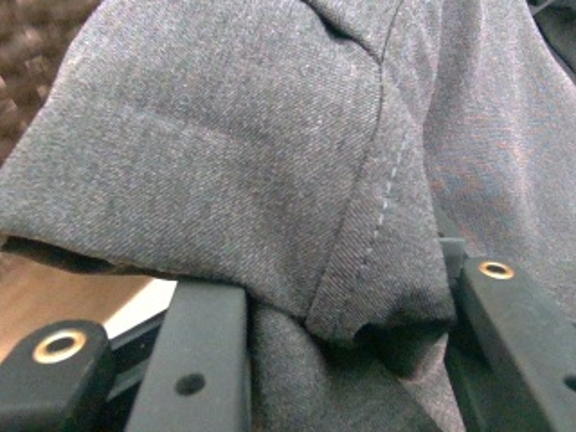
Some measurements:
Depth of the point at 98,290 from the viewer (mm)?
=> Roughly 173 millimetres.
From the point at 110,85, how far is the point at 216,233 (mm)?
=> Straight line: 33 millimetres.
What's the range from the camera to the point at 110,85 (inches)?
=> Looks like 2.8 inches.
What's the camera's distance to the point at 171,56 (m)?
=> Roughly 0.072 metres from the viewpoint.
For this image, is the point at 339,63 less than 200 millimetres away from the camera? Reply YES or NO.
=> YES.
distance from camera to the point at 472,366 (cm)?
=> 6.9 centimetres.
